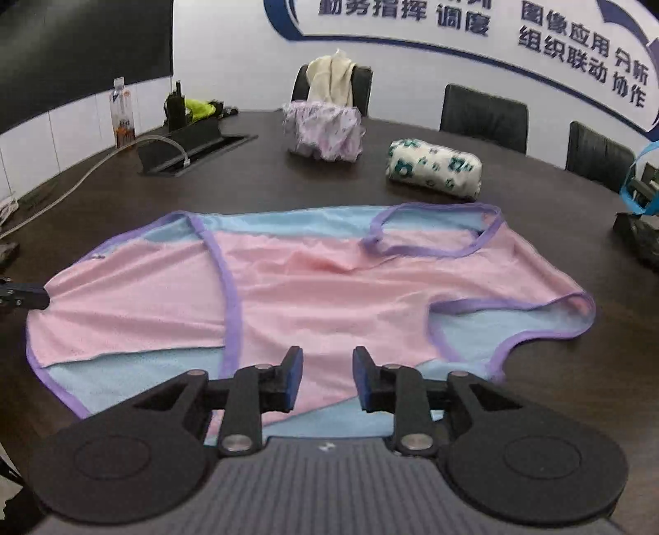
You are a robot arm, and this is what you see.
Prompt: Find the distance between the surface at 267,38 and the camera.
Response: 212.4 centimeters

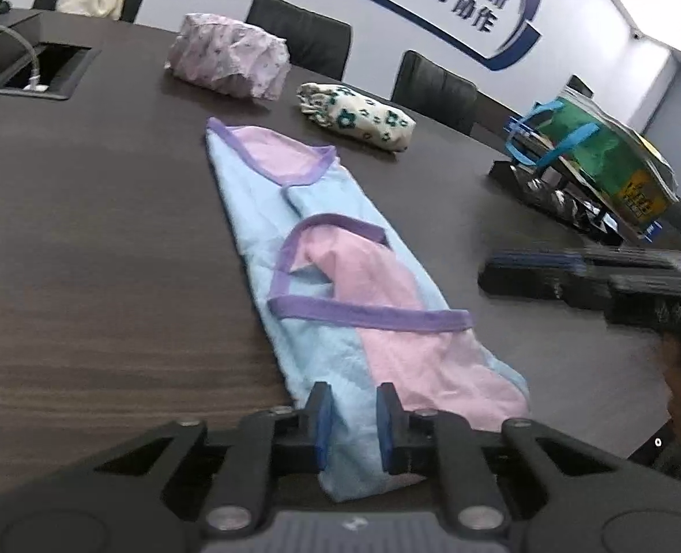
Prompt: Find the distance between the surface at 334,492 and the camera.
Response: 15.3 centimeters

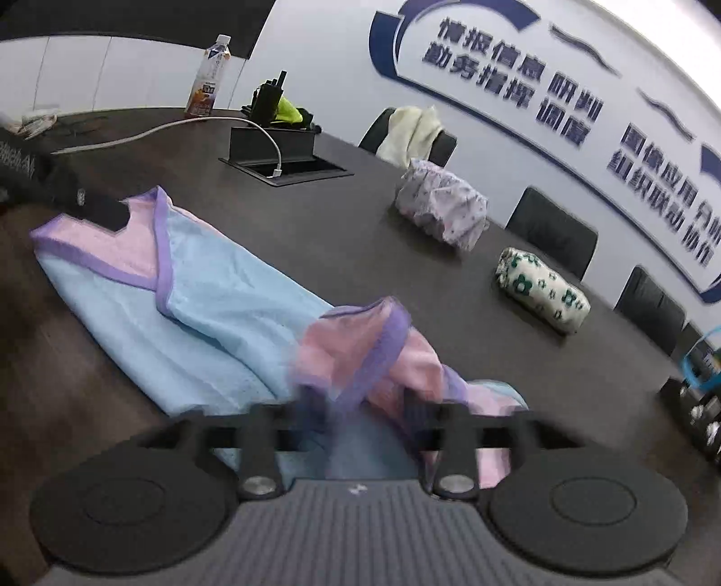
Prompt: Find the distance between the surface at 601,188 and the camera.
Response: 204.1 centimeters

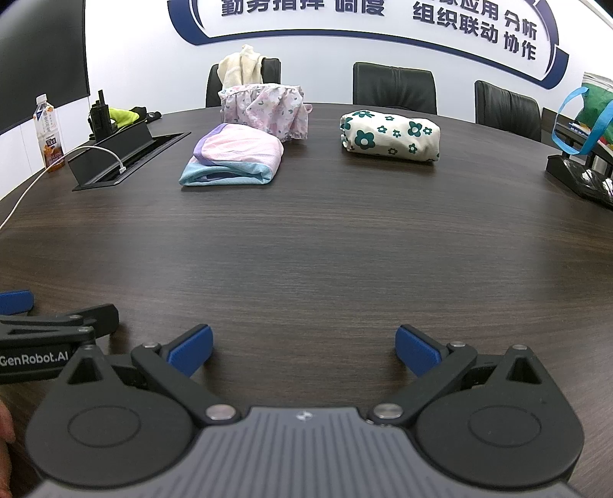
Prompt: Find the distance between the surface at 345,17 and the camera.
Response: 177.8 centimeters

